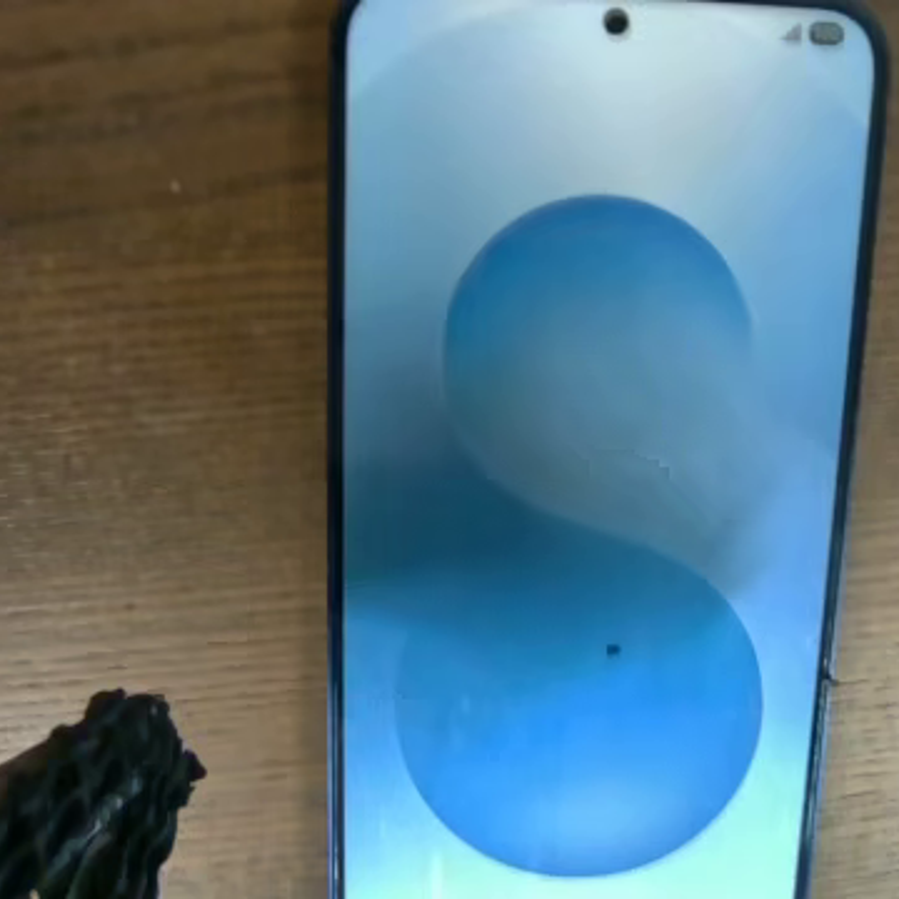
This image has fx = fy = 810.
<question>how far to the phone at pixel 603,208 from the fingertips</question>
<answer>roughly 70 mm</answer>
